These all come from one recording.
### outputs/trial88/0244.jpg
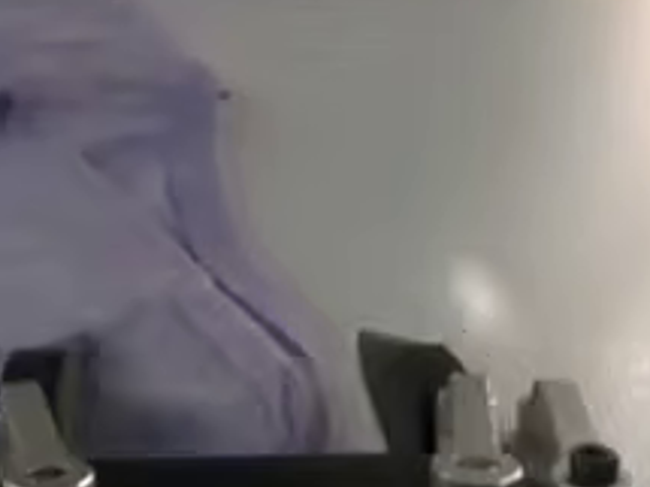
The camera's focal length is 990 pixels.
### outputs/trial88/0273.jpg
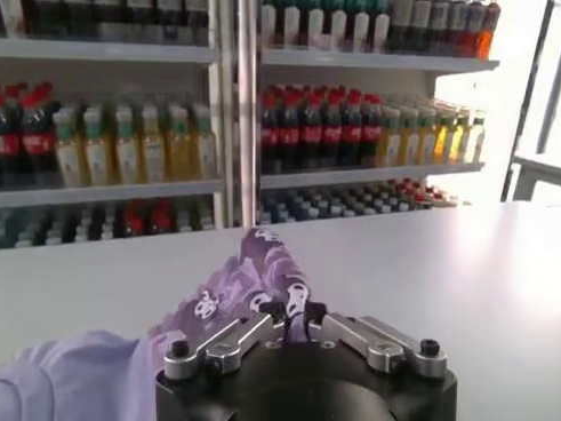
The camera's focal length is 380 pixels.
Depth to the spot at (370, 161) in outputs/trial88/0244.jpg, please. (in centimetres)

The camera is 32.1 cm from the spot at (370, 161) in outputs/trial88/0244.jpg.

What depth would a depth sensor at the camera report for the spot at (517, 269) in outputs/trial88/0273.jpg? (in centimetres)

Looks like 53.3 cm.

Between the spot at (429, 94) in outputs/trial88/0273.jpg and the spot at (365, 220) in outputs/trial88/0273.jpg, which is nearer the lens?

The spot at (365, 220) in outputs/trial88/0273.jpg is closer to the camera.

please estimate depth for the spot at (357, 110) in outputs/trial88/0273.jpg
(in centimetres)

The camera is 119.9 cm from the spot at (357, 110) in outputs/trial88/0273.jpg.

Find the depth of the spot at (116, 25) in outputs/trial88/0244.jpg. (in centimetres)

I'd estimate 36.4 cm.

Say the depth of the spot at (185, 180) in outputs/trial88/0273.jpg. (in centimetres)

It's roughly 109.4 cm from the lens.

